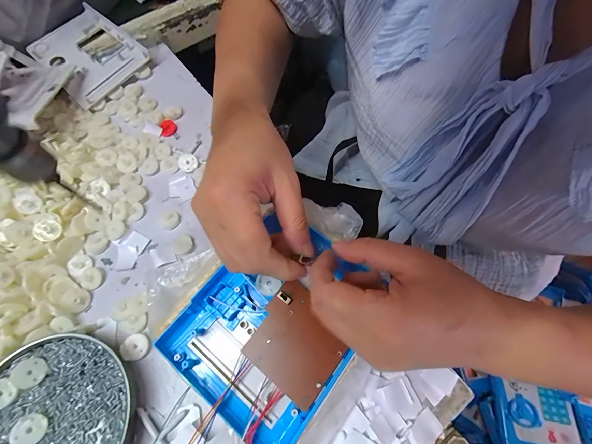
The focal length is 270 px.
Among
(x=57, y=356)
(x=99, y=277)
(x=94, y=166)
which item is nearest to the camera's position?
(x=57, y=356)

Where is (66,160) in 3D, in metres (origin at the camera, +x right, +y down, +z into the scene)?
(-0.277, -0.074, 0.330)

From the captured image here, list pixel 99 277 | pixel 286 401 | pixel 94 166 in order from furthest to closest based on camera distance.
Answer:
pixel 94 166
pixel 99 277
pixel 286 401

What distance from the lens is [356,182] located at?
364mm

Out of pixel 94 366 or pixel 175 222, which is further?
pixel 175 222

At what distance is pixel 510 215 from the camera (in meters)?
0.193

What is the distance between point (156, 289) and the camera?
0.893 feet

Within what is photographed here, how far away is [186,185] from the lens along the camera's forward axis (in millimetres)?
330

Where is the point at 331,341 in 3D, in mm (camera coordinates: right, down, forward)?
(29, 99, 227)

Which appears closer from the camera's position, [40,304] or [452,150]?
[452,150]

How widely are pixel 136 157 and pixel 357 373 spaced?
343 mm

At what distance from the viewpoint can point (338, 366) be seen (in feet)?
0.719

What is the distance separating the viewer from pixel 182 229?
0.311 meters

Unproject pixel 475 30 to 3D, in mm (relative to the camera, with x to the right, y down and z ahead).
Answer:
(103, -110, 158)

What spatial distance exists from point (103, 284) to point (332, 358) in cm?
24.5

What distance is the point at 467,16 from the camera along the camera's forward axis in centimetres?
15.8

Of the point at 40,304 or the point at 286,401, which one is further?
the point at 40,304

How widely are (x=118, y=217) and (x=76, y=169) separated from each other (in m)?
0.087

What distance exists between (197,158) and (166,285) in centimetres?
15.5

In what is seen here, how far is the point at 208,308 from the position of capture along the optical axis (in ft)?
0.794

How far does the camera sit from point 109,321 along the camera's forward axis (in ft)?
0.895

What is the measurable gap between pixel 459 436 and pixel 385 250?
17.3 cm

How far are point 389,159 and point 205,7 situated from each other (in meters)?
0.430
